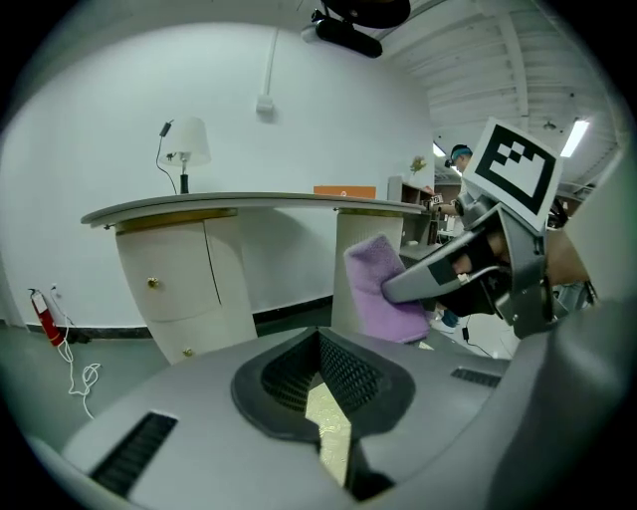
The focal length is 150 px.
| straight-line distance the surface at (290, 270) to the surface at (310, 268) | 13.9 centimeters |
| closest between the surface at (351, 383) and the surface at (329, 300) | The surface at (351, 383) |
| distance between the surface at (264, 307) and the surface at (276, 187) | 74.3 centimeters |
